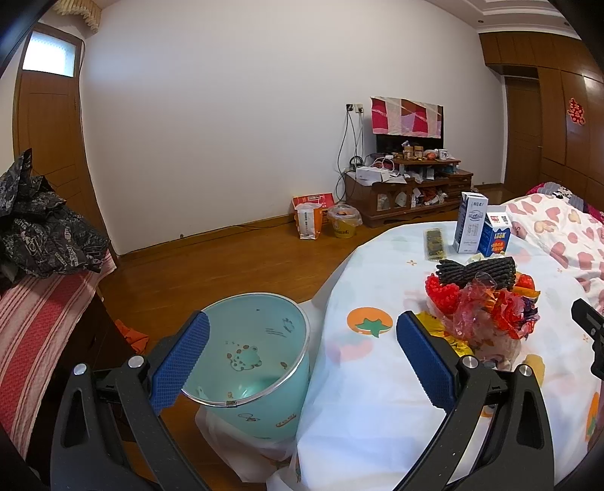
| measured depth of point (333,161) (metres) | 2.033 |
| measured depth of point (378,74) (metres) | 1.716 |
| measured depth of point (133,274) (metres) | 1.606 |
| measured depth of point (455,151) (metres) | 2.320 |
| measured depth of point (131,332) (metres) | 0.987 |
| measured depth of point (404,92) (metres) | 1.849 |
